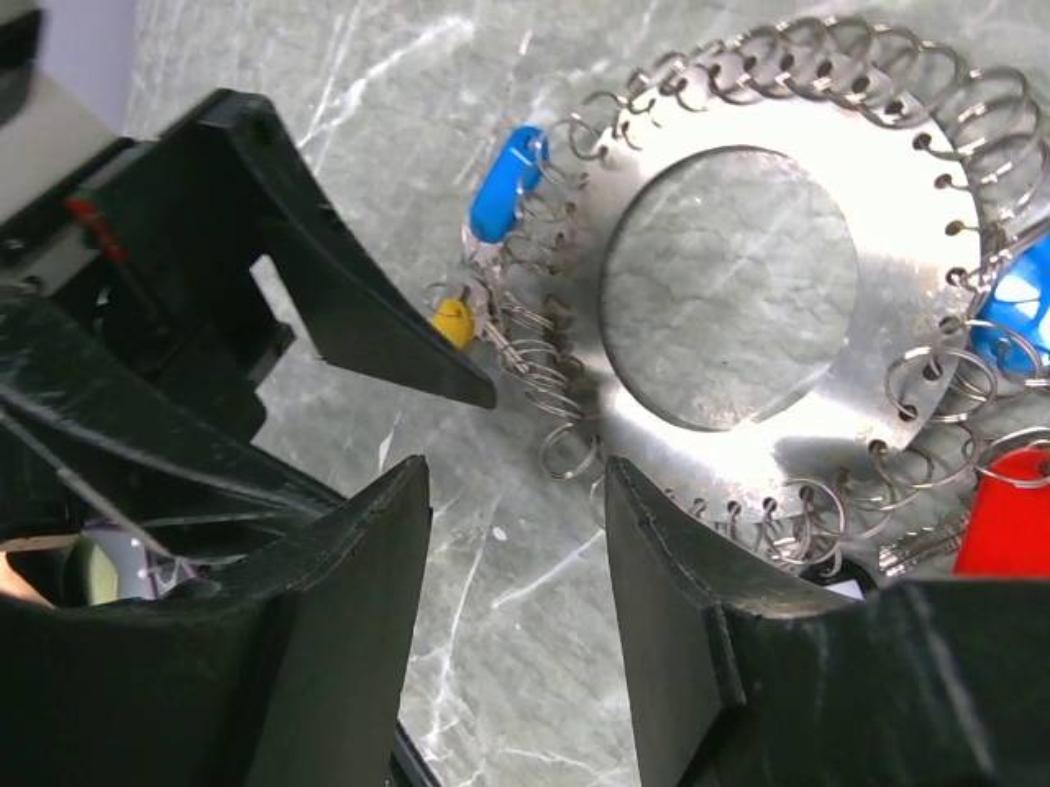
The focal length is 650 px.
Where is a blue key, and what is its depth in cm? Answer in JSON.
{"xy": [504, 177], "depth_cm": 25.3}
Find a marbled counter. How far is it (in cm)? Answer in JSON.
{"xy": [493, 656], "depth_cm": 27.6}
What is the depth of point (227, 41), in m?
0.438
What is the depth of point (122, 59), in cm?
59.9
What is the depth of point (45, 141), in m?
0.164
